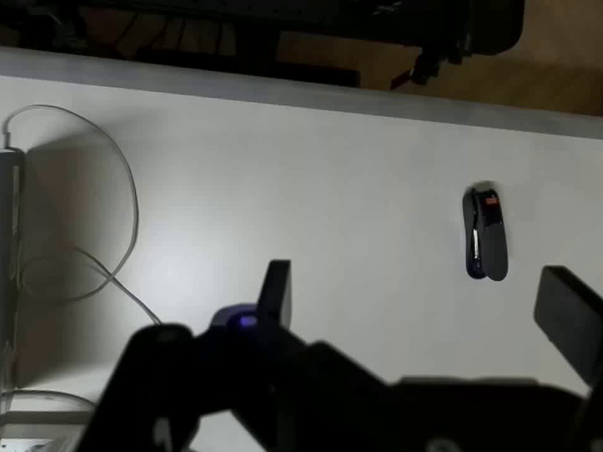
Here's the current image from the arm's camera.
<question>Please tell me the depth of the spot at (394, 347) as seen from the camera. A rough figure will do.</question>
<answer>67 cm</answer>
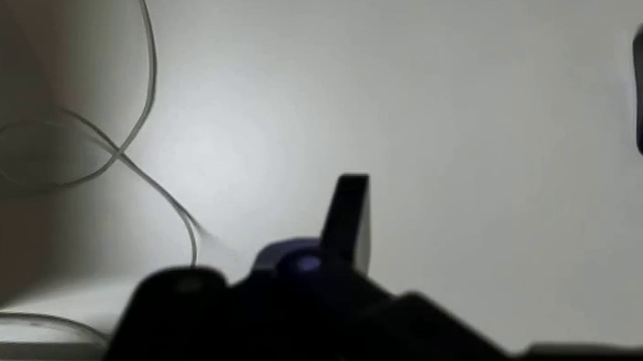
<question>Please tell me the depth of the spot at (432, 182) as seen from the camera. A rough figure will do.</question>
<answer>64 cm</answer>
